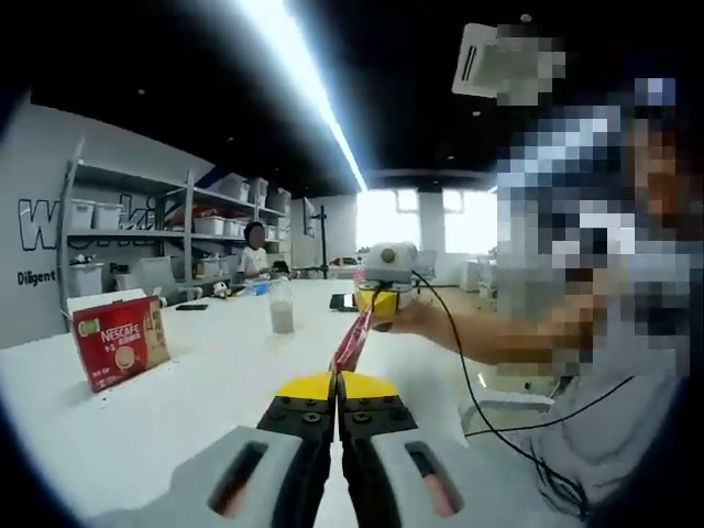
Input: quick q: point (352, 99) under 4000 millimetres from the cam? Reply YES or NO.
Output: YES
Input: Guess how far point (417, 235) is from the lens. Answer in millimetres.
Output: around 5365 millimetres
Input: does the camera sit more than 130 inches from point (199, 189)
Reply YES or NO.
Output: NO
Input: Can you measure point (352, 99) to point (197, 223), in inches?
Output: around 99.7 inches
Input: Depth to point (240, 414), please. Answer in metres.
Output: around 0.291 metres
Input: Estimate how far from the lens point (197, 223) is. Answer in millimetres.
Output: around 2633 millimetres
